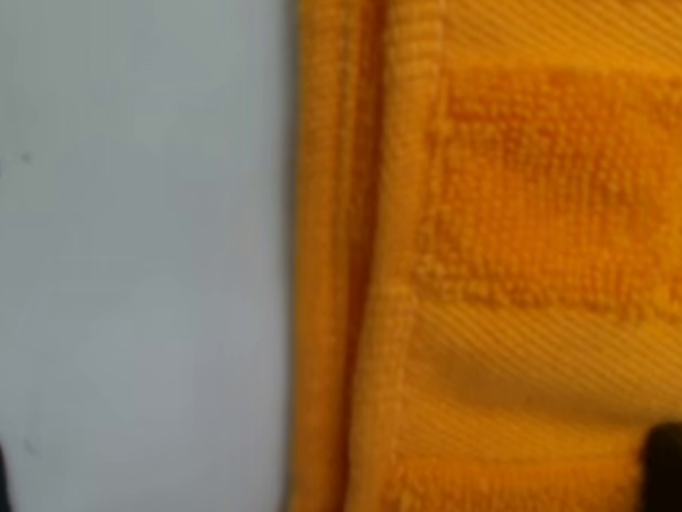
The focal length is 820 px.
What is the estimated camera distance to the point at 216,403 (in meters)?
0.12

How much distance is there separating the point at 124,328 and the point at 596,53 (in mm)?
71

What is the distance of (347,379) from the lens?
4.35 inches

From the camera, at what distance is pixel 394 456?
111 millimetres

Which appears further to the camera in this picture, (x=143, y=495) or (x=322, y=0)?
(x=143, y=495)

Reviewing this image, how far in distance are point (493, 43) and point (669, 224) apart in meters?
0.03

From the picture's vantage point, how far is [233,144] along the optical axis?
0.10m

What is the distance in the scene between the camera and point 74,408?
0.12m

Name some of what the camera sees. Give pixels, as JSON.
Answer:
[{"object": "woven border band", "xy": [576, 31]}]

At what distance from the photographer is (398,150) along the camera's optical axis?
95 millimetres

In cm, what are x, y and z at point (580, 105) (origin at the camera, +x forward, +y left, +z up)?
(9.6, -2.7, 1.7)

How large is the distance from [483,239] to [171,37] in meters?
0.04

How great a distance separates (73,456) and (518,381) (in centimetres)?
6.7

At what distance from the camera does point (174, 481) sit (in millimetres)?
126

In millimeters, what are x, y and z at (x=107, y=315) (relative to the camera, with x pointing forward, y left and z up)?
(114, 33, -8)

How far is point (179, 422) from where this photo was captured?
4.78 inches
